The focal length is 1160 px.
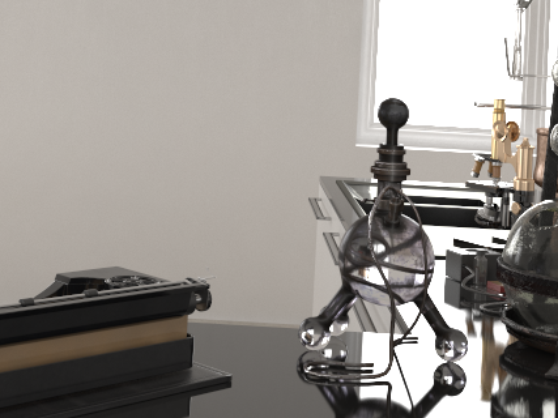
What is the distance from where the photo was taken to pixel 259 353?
1431 millimetres

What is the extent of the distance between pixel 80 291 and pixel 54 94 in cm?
411

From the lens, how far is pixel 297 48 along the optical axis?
17.5 ft

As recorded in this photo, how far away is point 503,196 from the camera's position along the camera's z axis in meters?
2.27

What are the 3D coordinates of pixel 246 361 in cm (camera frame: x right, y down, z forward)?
(-4, 17, 139)

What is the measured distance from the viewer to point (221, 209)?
541 centimetres

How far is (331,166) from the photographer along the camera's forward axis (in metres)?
5.40

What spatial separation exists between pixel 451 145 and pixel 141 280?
14.4 feet

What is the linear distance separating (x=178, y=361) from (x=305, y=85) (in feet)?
13.5

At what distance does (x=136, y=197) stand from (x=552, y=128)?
3.92 m

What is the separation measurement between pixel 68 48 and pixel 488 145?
204cm

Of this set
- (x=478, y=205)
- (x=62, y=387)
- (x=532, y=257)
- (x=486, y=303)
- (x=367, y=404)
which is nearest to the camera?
(x=62, y=387)

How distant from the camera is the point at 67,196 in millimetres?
5384

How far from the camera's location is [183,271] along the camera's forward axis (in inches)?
214

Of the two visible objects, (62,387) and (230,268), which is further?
(230,268)

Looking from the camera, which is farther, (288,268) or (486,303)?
(288,268)

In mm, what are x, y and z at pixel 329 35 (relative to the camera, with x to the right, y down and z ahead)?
(238, -796, 5319)

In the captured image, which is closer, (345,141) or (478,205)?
(478,205)

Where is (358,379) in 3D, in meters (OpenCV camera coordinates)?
(0.09, 0.19, 1.34)

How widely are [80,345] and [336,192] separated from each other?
188 centimetres

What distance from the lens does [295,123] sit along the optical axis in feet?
17.6

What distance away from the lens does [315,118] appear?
5.37m

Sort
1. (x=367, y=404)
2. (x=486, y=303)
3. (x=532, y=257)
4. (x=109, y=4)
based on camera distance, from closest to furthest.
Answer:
(x=367, y=404), (x=532, y=257), (x=486, y=303), (x=109, y=4)
